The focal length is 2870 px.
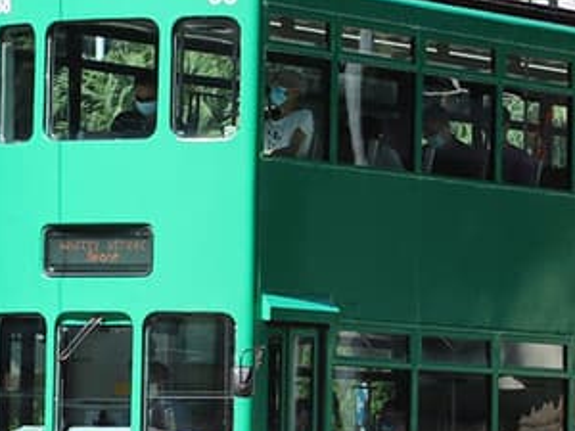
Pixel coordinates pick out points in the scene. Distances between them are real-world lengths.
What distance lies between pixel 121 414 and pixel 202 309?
0.85m

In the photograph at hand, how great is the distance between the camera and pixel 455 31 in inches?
747

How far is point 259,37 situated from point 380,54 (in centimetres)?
106

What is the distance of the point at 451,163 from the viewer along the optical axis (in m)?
19.0

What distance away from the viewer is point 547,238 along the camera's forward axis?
64.6 ft

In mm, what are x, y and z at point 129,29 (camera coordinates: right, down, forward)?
(-995, -1170, 18132)

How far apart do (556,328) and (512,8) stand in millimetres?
2226

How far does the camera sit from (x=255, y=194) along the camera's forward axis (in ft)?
58.2

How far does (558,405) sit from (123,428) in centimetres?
350

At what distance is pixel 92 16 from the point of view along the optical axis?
1817 cm

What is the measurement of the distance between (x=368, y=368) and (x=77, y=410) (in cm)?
191

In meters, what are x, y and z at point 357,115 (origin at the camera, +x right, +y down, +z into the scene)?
(0.45, -0.64, 18.44)

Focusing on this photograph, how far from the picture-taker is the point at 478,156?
1925 centimetres

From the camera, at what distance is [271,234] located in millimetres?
17800

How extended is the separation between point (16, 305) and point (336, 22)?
2711 millimetres

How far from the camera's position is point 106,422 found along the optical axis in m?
17.9

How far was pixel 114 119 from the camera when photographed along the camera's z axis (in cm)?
1826

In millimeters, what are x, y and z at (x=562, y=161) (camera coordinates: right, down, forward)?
(1907, -373, 19836)
